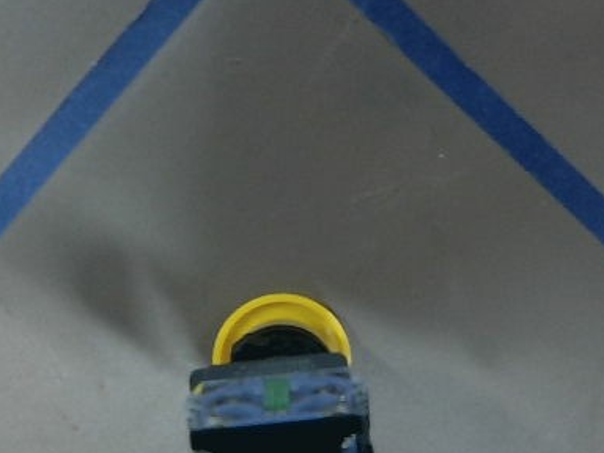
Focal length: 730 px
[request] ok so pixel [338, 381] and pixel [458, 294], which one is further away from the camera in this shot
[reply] Pixel [458, 294].
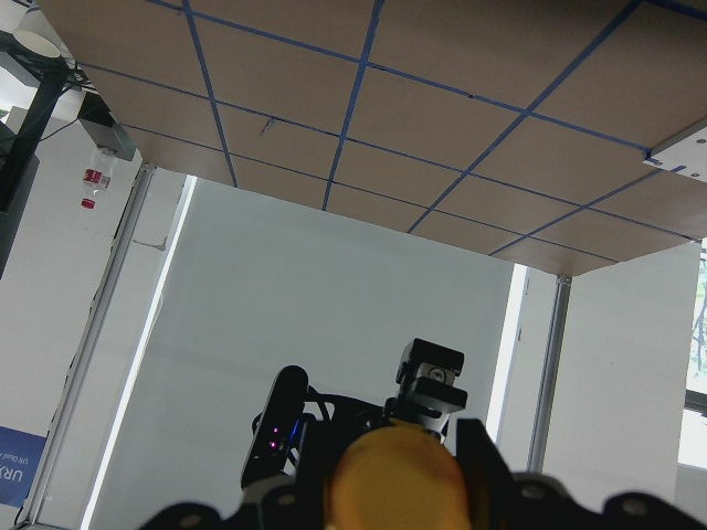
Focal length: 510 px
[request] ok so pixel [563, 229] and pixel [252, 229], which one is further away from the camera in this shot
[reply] Pixel [252, 229].
